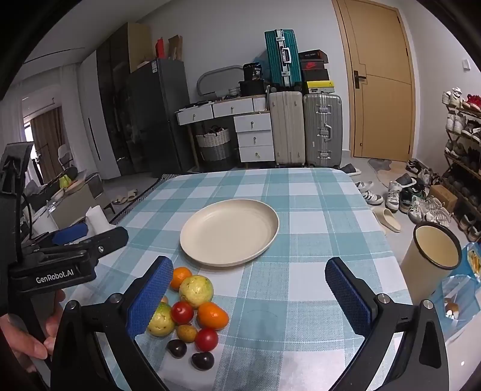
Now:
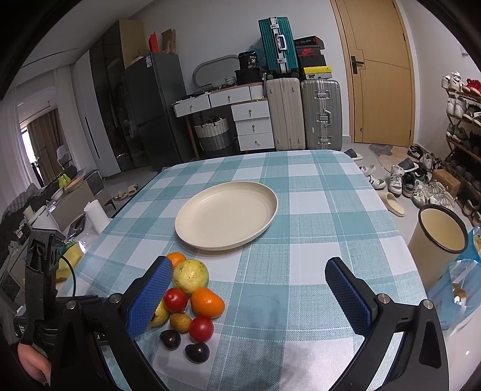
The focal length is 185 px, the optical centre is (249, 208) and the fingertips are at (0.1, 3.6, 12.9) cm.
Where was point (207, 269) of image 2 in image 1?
[212, 285]
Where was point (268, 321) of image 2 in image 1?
[268, 333]
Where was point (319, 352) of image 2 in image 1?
[313, 362]
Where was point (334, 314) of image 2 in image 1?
[327, 329]
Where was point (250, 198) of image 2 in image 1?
[252, 217]
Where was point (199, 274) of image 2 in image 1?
[205, 290]
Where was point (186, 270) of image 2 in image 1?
[192, 286]
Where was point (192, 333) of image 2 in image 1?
[198, 343]
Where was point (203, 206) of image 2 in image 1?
[206, 222]
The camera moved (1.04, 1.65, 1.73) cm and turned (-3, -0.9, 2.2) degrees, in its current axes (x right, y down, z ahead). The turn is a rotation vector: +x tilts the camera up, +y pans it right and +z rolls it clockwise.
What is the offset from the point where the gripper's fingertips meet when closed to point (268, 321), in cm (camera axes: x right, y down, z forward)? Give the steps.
Same point in image 1: (268, 333)
Lens distortion: too large to triangulate
Depth ≈ 17.6 cm
Right of the camera ≈ 2.1 cm
Down from the camera ≈ 12.4 cm
From the fingertips = (right, down, depth) - fingertips = (2.1, 12.4, 17.6) - (0.1, 3.6, 12.9) = (2.0, 8.8, 4.7) cm
Would closing now pinch that exact spot? no
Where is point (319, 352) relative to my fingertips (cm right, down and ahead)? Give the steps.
Same point in image 1: (313, 362)
Lens distortion: too large to triangulate
Depth ≈ 13.3 cm
Right of the camera ≈ 7.0 cm
Down from the camera ≈ 14.5 cm
From the fingertips = (right, down, depth) - fingertips = (7.0, 14.5, 13.3) - (0.1, 3.6, 12.9) = (6.9, 10.9, 0.4) cm
Would closing now pinch that exact spot? no
